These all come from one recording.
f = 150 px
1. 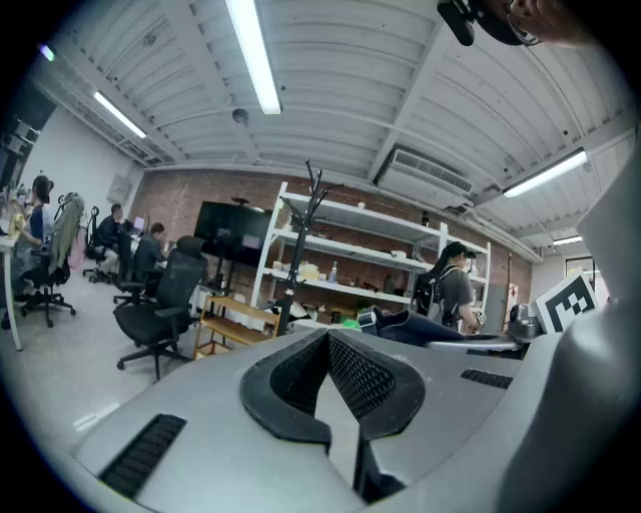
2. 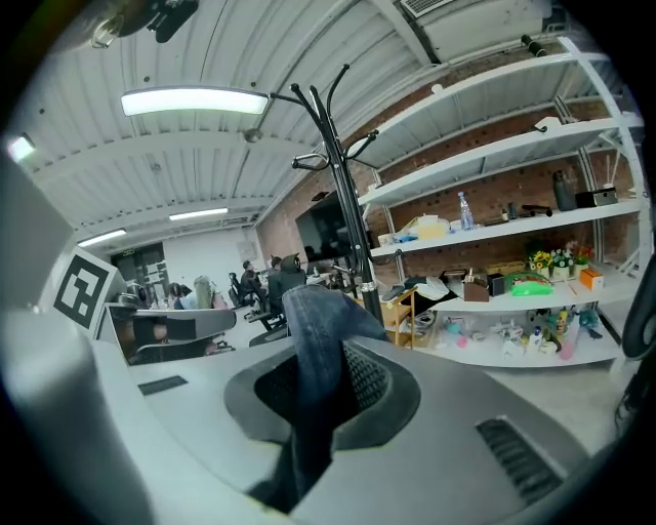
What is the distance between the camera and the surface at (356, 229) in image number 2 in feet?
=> Roughly 1.4 feet.
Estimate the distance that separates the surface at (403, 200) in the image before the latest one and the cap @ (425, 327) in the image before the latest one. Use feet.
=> Estimated: 8.4 feet.
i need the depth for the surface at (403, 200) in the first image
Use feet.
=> Depth: 7.3 feet.
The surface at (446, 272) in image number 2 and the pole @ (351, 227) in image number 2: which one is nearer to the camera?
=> The pole @ (351, 227) in image number 2 is the nearer one.
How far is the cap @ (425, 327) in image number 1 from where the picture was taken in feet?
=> Around 0.5 feet.
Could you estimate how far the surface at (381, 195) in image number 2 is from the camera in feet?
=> 3.3 feet, roughly.
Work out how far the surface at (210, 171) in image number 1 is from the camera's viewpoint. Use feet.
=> Depth: 7.2 feet.
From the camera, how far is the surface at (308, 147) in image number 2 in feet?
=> That's 6.9 feet.
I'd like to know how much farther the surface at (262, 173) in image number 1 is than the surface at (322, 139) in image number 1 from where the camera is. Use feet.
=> by 1.4 feet
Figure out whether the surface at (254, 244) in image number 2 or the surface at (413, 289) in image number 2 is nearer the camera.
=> That's the surface at (413, 289) in image number 2.
